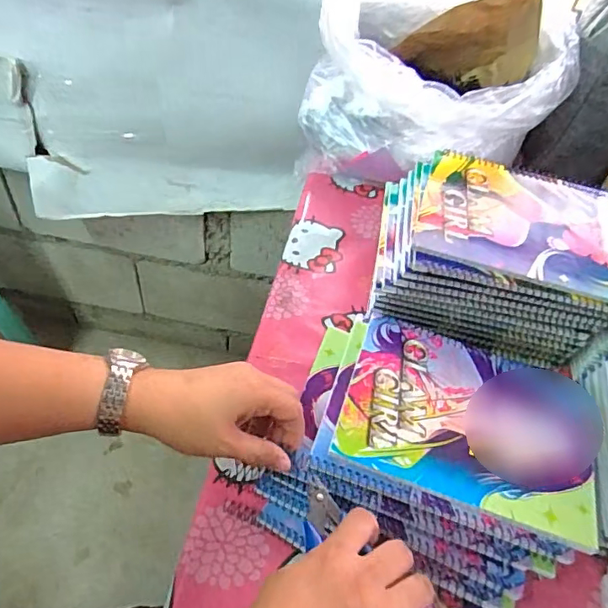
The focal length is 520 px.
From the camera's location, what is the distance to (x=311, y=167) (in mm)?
704

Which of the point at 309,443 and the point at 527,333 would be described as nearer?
the point at 309,443

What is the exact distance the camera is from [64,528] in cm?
103.2

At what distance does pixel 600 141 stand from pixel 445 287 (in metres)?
0.34

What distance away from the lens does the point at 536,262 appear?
454 millimetres

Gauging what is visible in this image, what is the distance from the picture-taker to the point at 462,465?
0.40 metres

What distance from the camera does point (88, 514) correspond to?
1055 millimetres

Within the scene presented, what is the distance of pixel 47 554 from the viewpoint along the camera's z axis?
100.1 cm

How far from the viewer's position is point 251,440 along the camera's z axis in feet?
1.22

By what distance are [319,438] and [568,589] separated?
229 millimetres

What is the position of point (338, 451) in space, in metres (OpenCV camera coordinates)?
(0.026, 0.113, 0.396)

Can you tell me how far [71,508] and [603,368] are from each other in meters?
1.02

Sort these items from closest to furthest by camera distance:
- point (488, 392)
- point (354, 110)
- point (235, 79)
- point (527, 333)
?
point (488, 392) → point (527, 333) → point (354, 110) → point (235, 79)

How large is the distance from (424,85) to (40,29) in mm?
570

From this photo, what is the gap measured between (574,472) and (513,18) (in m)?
0.53

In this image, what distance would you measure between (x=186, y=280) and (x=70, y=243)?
258 millimetres

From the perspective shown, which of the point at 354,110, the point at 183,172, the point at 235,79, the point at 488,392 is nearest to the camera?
the point at 488,392

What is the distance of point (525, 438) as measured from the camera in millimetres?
418

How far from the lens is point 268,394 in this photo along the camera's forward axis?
14.70 inches

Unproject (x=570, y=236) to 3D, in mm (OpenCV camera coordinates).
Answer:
(239, -61, 484)

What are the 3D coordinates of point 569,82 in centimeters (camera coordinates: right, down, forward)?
(29.1, -24.3, 59.5)

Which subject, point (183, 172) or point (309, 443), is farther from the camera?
point (183, 172)

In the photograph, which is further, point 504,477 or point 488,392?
point 488,392
